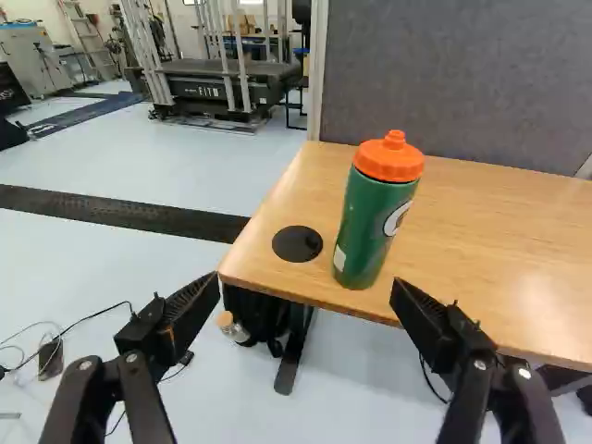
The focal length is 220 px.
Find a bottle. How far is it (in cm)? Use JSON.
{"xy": [373, 227], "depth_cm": 23.2}
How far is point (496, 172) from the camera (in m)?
0.591
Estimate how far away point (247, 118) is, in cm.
270.2
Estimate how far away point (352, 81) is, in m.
0.625
